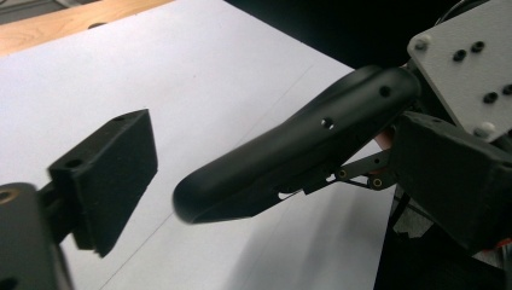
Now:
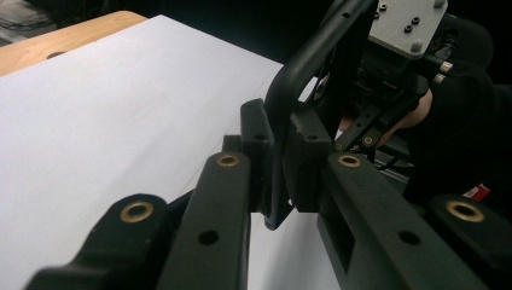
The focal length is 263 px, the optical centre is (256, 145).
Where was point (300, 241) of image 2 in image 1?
[318, 260]
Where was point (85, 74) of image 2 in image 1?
[120, 48]
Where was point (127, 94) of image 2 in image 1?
[158, 73]
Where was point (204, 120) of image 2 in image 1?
[234, 109]
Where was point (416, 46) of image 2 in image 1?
moved
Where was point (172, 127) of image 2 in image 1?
[198, 114]
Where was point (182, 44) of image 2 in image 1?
[223, 24]
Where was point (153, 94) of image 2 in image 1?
[185, 76]
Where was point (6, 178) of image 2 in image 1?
[30, 148]
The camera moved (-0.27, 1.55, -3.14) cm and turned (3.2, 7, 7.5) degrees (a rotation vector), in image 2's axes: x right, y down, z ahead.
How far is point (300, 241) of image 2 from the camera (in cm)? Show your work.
In image 1: (318, 260)
Lens distortion: small
With the camera's turn undone = (318, 260) rotated by (-3.2, -7, -7.5) degrees = (301, 268)
Shift in y = 268 - 241 = 27 px
Pixels from centre = 268 - 145 = 123 px
Depth = (focal length * move down - pixels from centre * move ahead) / shift = (263 * 1.55 - 123 * (-3.14)) / 27 = (407.65 - (-386.22)) / 27 = 793.87 / 27 = 29.4 cm
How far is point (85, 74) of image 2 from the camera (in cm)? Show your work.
In image 1: (120, 48)
Lens distortion: small
With the camera's turn undone = (120, 48) rotated by (-3.2, -7, -7.5) degrees = (68, 79)
Shift in x = 68 - 85 = -17 px
Pixels from centre = 68 - 256 = -188 px
Depth = (focal length * move right - pixels from centre * move ahead) / shift = (263 * (-0.27) - (-188) * (-3.14)) / (-17) = (-71.01 - 590.32) / (-17) = -661.33 / (-17) = 38.9 cm
